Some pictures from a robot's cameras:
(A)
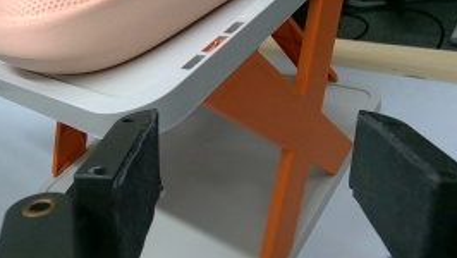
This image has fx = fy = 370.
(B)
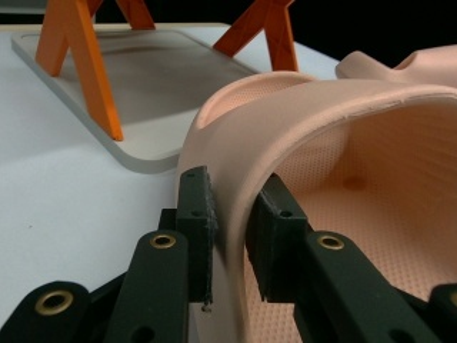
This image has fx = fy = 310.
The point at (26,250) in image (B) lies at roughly 141 mm from the camera.
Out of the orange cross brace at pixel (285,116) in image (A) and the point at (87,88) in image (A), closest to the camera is the point at (87,88) in image (A).
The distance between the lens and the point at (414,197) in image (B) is 176 mm.
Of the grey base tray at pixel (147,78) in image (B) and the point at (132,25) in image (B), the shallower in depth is the grey base tray at pixel (147,78) in image (B).
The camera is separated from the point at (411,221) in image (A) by 75 mm.
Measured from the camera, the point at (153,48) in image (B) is 368 mm away.
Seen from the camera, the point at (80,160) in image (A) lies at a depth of 372 mm.
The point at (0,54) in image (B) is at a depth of 285 mm.
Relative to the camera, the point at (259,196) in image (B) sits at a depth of 88 mm.
